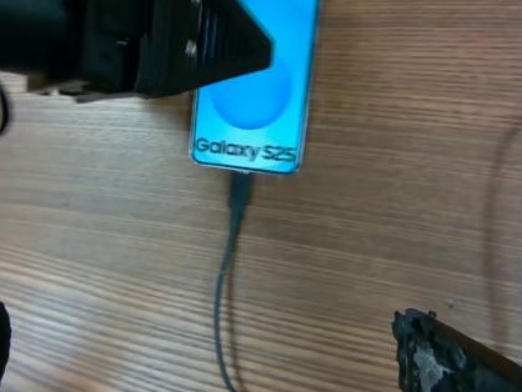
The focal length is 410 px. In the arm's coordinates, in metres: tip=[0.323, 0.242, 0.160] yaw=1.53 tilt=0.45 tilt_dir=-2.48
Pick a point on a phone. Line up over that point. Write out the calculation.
Phone: at (251, 107)
Going straight down, the gripper lands at: (286, 214)
Error right in the picture ~ -0.021 m
Error up in the picture ~ 0.066 m
Picture right, in the arm's axes = (cos(yaw), sin(yaw)) = (cos(1.53), sin(1.53)) = (0.041, 0.999)
Picture up, in the arm's axes = (-sin(yaw), cos(yaw)) = (-0.999, 0.041)
Move = error right * picture right + error up * picture up = -0.021 * (0.041, 0.999) + 0.066 * (-0.999, 0.041) = (-0.067, -0.018) m
Target = tip + move = (0.323, 0.242) + (-0.067, -0.018) = (0.256, 0.224) m
Length of the move = sqrt((-0.067)**2 + (-0.018)**2) = 0.069 m
Lined up before the move (within 0.02 m)? 0.069 >= 0.02, so no
